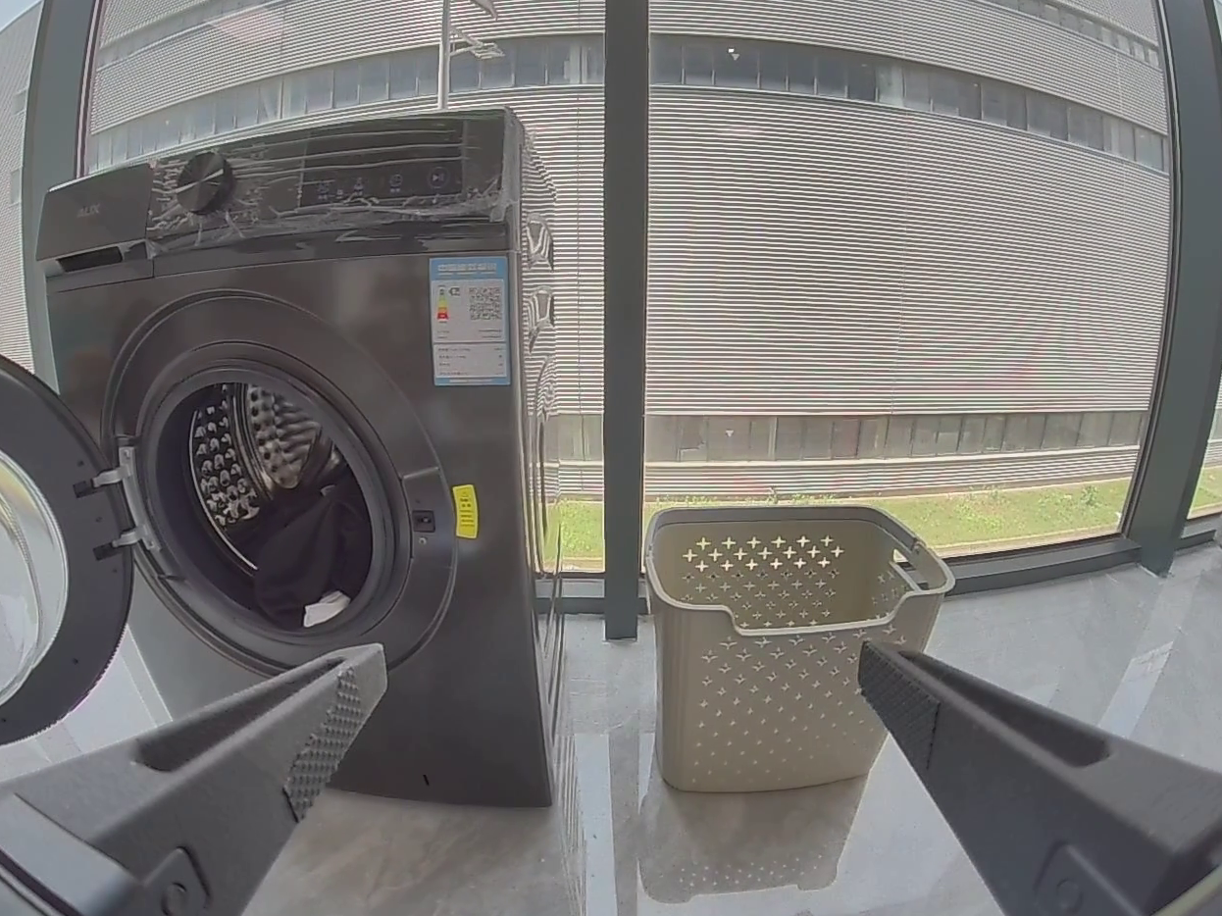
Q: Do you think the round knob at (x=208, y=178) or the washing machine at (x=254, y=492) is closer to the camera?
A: The nearer one is the round knob.
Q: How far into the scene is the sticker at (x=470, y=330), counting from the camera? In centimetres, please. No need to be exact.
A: About 42 cm from the camera.
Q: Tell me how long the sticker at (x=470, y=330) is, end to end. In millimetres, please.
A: That's around 109 mm.
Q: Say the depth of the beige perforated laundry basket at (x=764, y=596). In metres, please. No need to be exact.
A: It's 0.78 m away.
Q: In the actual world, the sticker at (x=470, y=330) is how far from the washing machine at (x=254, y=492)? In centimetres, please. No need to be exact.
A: Somewhere around 38 cm.
